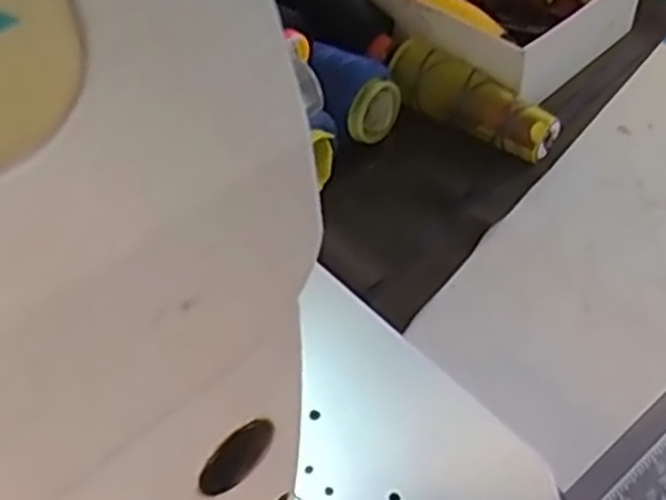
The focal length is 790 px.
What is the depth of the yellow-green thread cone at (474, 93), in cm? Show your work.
Edges: (391, 58), (551, 144)
Physical size ≈ 11.4 cm
Apparent size = sqrt((551 - 391)^2 + (144 - 58)^2) = 182 px
Depth = focal length * physical size / apparent size = 790 * 11.4 / 182 = 49.5 cm
